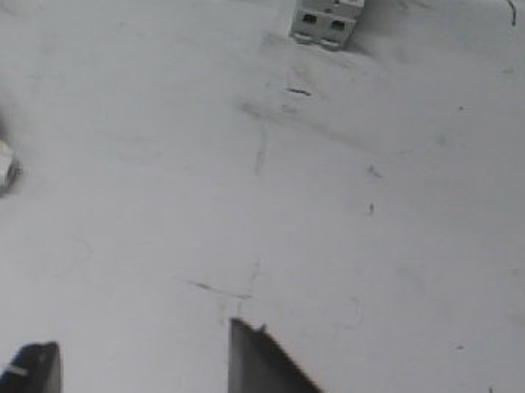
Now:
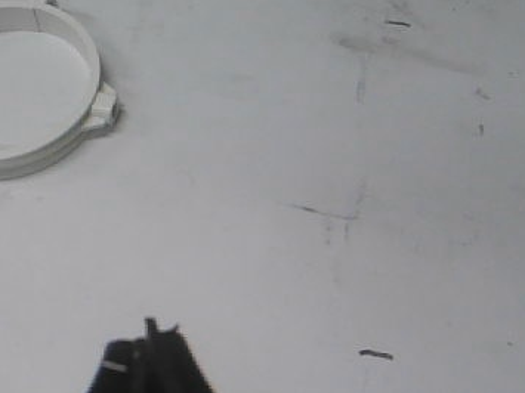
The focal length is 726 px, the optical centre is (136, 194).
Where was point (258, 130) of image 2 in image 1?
[157, 198]
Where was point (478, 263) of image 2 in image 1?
[361, 349]
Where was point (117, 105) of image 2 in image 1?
[13, 165]
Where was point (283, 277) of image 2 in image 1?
[175, 359]
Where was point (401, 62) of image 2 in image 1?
[300, 133]
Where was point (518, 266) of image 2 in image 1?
[397, 353]
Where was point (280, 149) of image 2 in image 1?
[178, 220]
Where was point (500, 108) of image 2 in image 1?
[389, 187]
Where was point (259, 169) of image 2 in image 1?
[157, 241]
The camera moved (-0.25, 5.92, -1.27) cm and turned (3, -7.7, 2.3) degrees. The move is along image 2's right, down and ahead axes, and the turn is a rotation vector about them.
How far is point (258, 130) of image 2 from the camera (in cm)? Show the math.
Same point in image 1: (157, 198)
Lens distortion: small
Corrected for the turn = (157, 198) rotated by (-3, 7.7, -2.3) degrees = (257, 234)
Shift in y = 234 - 130 = 104 px
Pixels from centre = 234 - 194 = 40 px
Depth = (focal length * move down - pixels from centre * move ahead) / shift = (726 * 5.92 - 40 * (-1.27)) / 104 = (4297.92 - (-50.8)) / 104 = 4348.72 / 104 = 41.8 cm
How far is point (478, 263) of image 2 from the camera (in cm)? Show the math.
Same point in image 1: (361, 349)
Lens distortion: small
Corrected for the turn = (361, 349) rotated by (-3, 7.7, -2.3) degrees = (484, 387)
Shift in y = 387 - 263 = 124 px
Pixels from centre = 387 - 194 = 193 px
Depth = (focal length * move down - pixels from centre * move ahead) / shift = (726 * 5.92 - 193 * (-1.27)) / 124 = (4297.92 - (-245.11)) / 124 = 4543.03 / 124 = 36.6 cm
